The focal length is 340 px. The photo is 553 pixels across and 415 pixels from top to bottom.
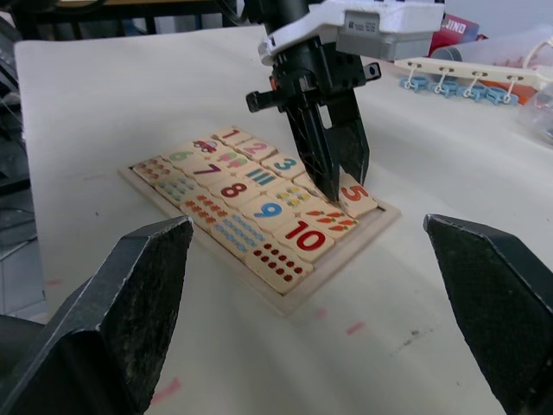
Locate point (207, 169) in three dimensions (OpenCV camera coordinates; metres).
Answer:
(-0.058, -0.029, 0.287)

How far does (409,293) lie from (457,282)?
0.391 feet

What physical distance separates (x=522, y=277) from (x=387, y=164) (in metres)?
0.26

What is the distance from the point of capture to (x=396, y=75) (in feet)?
1.69

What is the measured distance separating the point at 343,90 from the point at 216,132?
0.532ft

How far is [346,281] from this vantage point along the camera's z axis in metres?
0.20

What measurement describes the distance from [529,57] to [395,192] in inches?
15.56

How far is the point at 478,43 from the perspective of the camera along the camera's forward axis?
1.577 ft

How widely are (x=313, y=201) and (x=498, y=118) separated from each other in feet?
0.97

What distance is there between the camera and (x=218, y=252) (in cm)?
21.4

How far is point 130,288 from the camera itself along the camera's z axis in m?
0.06

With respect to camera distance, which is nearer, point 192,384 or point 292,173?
point 192,384

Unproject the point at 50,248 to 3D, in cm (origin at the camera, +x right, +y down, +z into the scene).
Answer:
(-14.7, 2.9, 21.6)

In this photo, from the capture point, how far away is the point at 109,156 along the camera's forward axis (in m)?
0.31

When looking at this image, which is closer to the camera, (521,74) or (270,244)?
(270,244)

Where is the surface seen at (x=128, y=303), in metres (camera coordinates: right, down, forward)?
(-0.028, 0.019, 0.063)

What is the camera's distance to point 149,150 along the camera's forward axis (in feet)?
1.05

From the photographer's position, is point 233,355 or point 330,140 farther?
point 330,140

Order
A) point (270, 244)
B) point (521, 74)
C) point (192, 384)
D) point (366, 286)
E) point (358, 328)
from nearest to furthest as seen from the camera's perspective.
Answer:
point (192, 384), point (358, 328), point (366, 286), point (270, 244), point (521, 74)

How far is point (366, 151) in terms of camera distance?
25.1cm

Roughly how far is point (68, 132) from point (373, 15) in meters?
0.32

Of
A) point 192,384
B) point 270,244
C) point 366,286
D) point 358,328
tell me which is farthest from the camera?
point 270,244

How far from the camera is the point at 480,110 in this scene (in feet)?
1.37
